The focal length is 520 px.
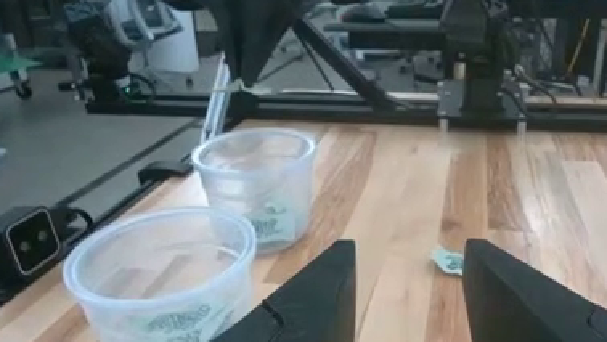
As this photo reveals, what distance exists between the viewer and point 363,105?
795mm

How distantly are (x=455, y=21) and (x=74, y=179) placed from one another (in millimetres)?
2471

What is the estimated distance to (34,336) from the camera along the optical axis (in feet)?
1.258

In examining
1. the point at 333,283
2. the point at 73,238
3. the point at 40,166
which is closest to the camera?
the point at 333,283

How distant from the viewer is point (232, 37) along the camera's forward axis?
16.35 inches

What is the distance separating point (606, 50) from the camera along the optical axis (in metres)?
1.937

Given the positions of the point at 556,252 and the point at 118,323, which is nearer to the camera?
the point at 118,323

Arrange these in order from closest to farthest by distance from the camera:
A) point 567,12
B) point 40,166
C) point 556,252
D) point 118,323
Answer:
point 118,323
point 556,252
point 567,12
point 40,166

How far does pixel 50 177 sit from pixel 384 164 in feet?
8.344

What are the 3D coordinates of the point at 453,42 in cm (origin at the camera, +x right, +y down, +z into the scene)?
(20.3, -17.3, 68.4)

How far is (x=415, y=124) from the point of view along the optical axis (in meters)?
0.752

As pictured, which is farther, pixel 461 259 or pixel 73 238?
pixel 73 238

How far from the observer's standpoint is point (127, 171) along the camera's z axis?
2.877m

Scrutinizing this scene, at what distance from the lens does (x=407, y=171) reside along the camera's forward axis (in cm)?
60.5

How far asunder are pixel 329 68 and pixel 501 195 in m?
0.356

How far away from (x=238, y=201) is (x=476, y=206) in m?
0.241

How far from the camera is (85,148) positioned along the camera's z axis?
3.159 meters

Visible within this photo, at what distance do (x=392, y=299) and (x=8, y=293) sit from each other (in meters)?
0.301

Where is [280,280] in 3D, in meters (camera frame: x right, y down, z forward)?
(-0.017, 0.087, 0.422)

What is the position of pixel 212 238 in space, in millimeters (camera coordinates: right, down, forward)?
(-59, 45, 354)

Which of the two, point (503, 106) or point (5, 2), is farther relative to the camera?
point (5, 2)

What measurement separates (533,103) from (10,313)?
68.6 cm

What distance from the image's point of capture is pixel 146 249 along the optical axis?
353 mm
